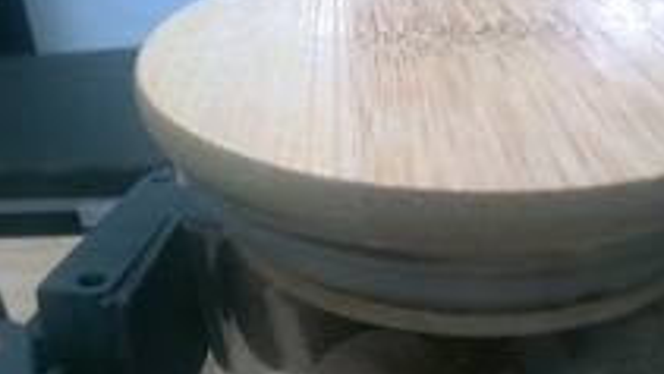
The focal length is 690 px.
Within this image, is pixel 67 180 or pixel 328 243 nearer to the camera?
pixel 328 243

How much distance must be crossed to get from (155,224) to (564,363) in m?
0.05

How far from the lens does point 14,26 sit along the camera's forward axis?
5.078 feet

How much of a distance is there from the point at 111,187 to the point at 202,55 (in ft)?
0.56

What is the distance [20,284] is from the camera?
0.60 metres

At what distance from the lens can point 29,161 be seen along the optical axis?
0.24 metres

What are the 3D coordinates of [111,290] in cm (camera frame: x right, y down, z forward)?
(-2.2, 1.0, 7.0)

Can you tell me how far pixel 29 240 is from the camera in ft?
2.24

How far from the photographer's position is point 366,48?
0.231 feet

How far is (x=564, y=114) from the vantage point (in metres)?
0.06

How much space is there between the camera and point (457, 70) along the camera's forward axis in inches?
2.54

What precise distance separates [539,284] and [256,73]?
0.03m

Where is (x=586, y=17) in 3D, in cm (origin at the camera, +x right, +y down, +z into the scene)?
(2.9, -2.0, 7.6)

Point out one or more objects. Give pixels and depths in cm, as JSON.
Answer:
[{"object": "round bamboo lid", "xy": [483, 89], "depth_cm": 6.1}]

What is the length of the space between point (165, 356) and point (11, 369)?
18 millimetres

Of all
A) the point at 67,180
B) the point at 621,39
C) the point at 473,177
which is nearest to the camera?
the point at 473,177

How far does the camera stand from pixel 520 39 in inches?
2.80
